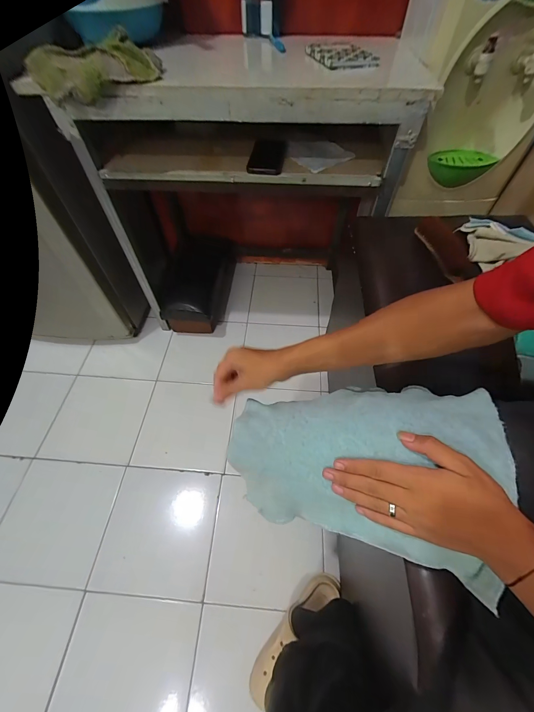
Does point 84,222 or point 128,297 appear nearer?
point 84,222

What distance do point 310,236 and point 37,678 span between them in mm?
1627

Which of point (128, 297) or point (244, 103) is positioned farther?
point (128, 297)

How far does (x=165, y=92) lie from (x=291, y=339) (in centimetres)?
82.8

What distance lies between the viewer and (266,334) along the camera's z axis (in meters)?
1.194

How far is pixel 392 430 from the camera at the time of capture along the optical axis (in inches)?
12.32

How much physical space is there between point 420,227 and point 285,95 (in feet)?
1.173

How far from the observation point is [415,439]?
0.292 metres

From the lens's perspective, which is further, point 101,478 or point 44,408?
point 44,408

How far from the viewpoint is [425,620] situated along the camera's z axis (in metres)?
0.304

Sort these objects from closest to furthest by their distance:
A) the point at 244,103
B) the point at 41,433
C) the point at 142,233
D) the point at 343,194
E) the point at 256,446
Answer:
the point at 256,446 → the point at 244,103 → the point at 343,194 → the point at 41,433 → the point at 142,233

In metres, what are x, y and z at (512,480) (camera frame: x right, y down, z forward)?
(0.232, 0.118, 0.269)

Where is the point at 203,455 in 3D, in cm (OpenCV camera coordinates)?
(-20.6, 31.9, 91.3)

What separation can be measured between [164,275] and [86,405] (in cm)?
73.1

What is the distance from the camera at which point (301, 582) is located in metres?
0.734

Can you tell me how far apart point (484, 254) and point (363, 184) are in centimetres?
30.7

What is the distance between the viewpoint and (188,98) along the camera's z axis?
552 mm

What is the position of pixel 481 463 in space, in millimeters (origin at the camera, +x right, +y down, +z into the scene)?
(208, 104, 276)

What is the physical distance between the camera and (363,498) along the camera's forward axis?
306 mm

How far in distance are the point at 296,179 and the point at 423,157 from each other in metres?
0.387

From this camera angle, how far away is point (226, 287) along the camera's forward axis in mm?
1538

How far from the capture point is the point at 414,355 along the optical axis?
1.084 feet

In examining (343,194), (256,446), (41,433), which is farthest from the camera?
(41,433)
